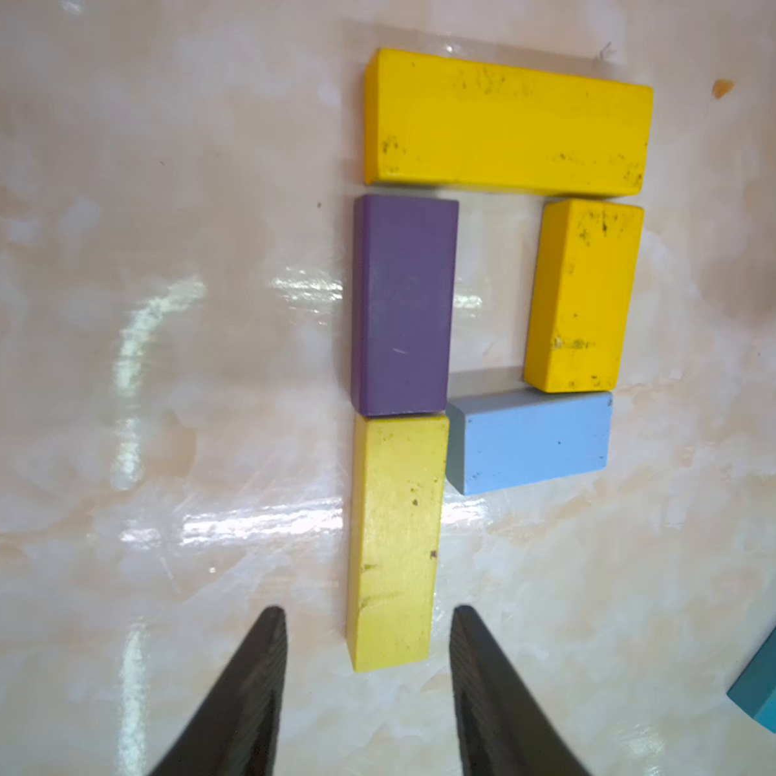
1. How far apart sideways are the gripper tips and the yellow stem block @ (x=392, y=537), and in what direction, in cm? Leave out the unit. Use signs: + is right.
+0.7
2. Along the viewing direction, how far away is the yellow stem block @ (x=392, y=537), in cm? Leave out the unit.
14.5
